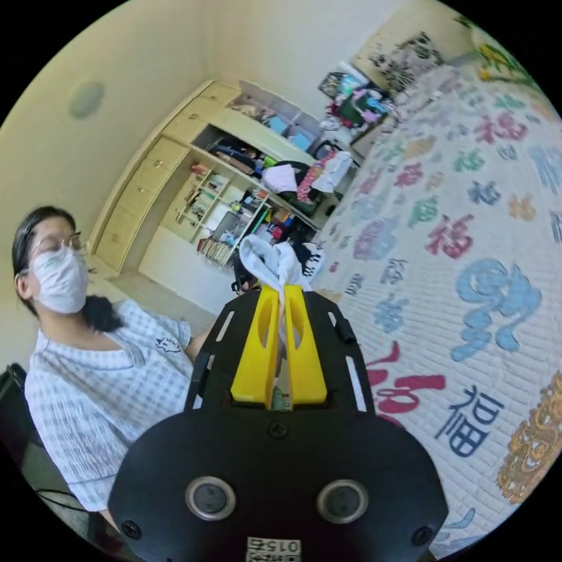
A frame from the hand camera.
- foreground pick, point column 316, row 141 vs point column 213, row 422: point column 213, row 422
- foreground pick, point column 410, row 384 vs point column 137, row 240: point column 410, row 384
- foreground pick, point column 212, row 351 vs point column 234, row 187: point column 212, row 351
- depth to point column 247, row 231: 2.37 m
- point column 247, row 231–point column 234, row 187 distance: 0.85 m
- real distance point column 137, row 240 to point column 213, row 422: 3.01 m
